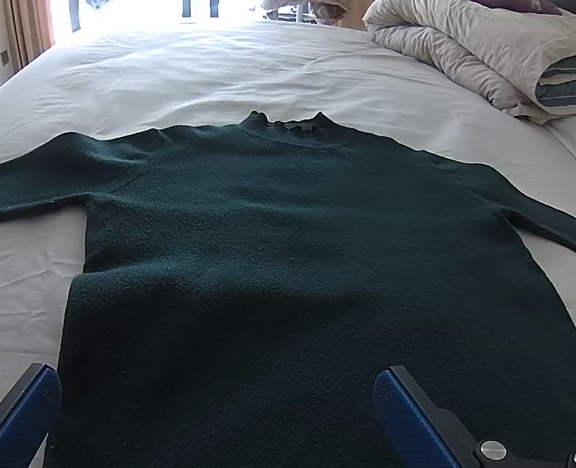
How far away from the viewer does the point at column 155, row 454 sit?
208 millimetres

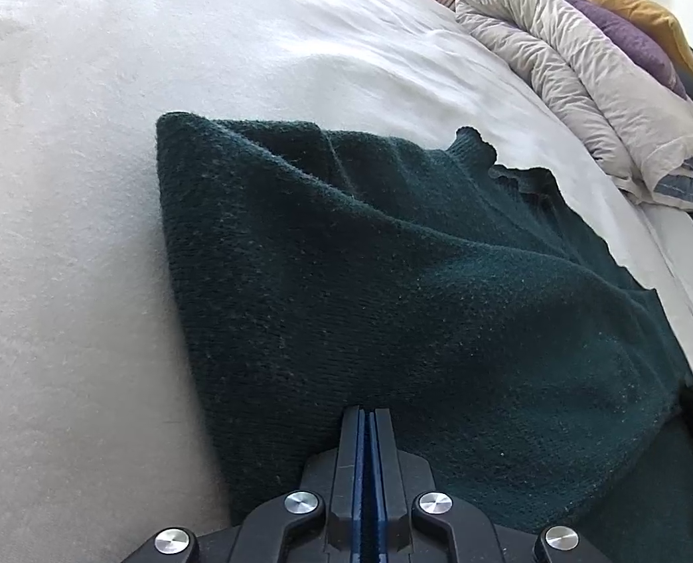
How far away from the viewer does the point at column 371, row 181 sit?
169 millimetres

